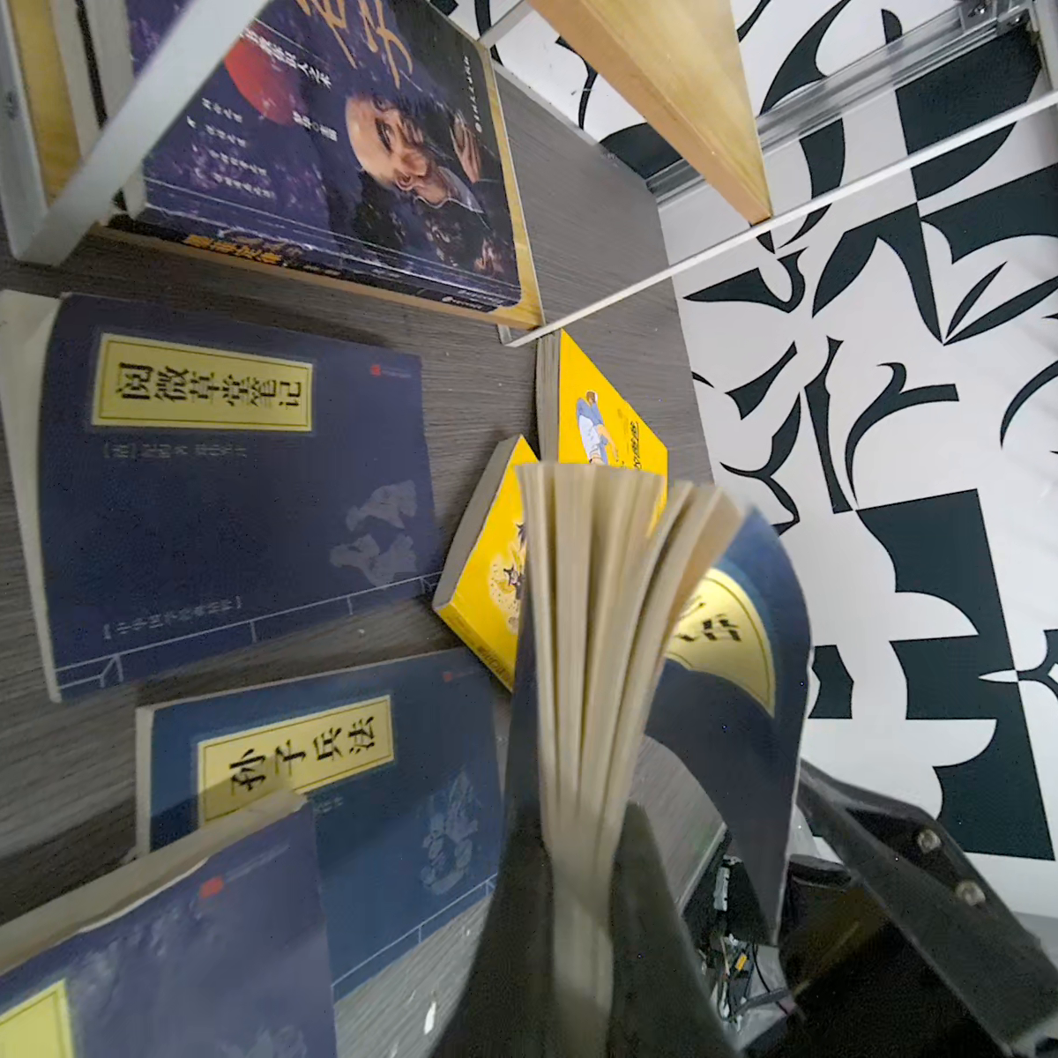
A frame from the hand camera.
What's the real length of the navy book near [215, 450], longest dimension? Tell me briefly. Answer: close to 180 mm
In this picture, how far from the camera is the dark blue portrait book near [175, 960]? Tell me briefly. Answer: 197 mm from the camera.
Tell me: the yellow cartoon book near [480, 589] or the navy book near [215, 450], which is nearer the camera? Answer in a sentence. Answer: The navy book is the nearer one.
